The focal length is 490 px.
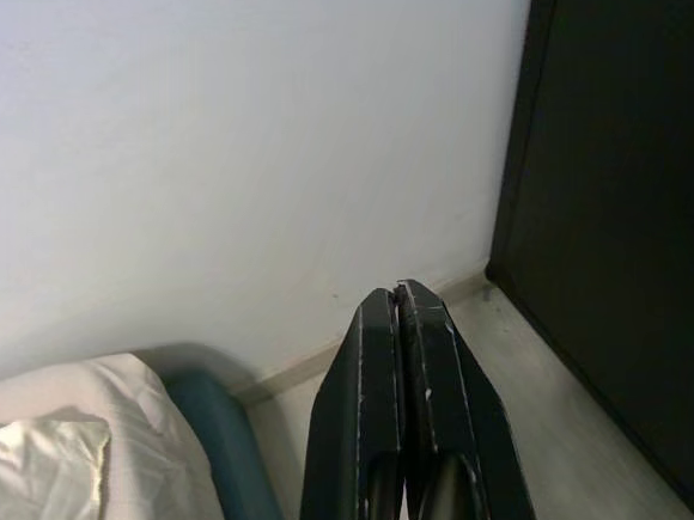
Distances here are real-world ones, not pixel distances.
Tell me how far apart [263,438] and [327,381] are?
85.9cm

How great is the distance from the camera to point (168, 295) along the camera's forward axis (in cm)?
60.1

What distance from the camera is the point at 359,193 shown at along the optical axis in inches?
24.04

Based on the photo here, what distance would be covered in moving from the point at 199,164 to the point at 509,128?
398mm

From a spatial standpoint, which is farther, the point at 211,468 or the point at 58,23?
the point at 211,468

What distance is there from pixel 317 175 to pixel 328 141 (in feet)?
0.144

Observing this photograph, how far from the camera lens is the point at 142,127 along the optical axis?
1.419 ft

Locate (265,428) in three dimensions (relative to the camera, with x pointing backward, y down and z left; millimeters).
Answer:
(-888, 297, 142)

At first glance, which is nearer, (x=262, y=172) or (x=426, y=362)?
(x=426, y=362)

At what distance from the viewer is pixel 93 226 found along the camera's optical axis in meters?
0.485

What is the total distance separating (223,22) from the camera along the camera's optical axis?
395mm

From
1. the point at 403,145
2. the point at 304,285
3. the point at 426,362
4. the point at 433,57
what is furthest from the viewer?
the point at 304,285

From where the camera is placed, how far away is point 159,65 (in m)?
0.401

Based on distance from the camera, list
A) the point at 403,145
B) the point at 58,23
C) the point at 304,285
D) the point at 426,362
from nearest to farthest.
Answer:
the point at 426,362
the point at 58,23
the point at 403,145
the point at 304,285

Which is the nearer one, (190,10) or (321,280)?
(190,10)

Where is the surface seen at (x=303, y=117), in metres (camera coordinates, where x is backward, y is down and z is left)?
(-0.493, -0.141, 0.042)

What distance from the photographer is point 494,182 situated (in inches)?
28.43

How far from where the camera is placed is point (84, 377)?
1.759 ft

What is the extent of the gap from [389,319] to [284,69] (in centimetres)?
40.5

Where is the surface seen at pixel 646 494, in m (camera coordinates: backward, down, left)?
(-0.768, 0.366, -0.468)

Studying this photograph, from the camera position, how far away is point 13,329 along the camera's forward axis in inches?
21.28

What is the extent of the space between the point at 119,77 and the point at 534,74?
39.4 centimetres

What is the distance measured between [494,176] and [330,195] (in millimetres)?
265
